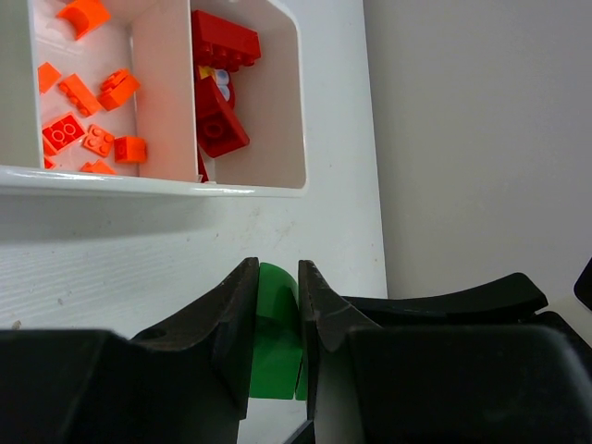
From the camera, how far is the red lego seen at column 225, row 45?
About 250 millimeters.
How wide is the red lego seen at column 225, row 45, so I know how far to open the claw?
About 32 millimeters.
